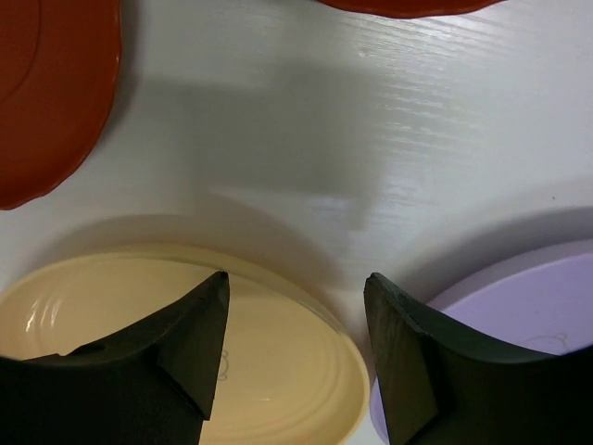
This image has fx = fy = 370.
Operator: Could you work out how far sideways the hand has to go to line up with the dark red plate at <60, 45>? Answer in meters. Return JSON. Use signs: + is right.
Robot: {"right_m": -0.078}
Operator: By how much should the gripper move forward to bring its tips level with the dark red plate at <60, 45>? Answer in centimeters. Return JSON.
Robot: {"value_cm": 4.4}
